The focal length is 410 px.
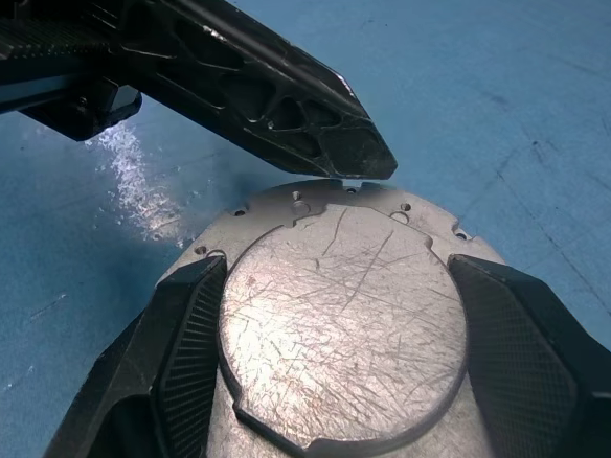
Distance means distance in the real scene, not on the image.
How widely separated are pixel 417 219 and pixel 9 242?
15.5 centimetres

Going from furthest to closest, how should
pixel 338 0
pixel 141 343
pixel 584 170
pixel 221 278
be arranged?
pixel 338 0 → pixel 584 170 → pixel 221 278 → pixel 141 343

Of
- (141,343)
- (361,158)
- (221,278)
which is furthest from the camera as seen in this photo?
(361,158)

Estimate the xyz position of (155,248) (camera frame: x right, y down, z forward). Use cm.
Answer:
(-6.0, 0.8, 16.2)

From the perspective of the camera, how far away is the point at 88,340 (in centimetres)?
13.7

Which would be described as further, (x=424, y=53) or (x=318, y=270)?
(x=424, y=53)

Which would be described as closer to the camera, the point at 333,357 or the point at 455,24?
the point at 333,357

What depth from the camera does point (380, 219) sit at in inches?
4.36

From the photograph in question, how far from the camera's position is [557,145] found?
0.687 feet

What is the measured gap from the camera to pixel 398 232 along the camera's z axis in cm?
10.8

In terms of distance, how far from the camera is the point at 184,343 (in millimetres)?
71

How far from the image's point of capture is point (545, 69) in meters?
0.247

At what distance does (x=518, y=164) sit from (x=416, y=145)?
0.162ft

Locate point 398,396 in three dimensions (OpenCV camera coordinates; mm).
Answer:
(18, 33, 81)

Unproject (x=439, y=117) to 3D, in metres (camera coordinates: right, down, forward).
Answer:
(0.071, -0.059, 0.217)

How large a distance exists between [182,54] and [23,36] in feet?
0.103

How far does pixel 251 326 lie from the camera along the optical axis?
90 mm

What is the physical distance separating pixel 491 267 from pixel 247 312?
5.5 cm

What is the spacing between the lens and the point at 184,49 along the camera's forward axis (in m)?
0.092

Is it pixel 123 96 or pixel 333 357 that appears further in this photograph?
pixel 123 96

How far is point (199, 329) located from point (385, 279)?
0.146 ft

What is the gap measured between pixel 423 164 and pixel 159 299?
5.96 inches

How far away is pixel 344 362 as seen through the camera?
0.279 ft
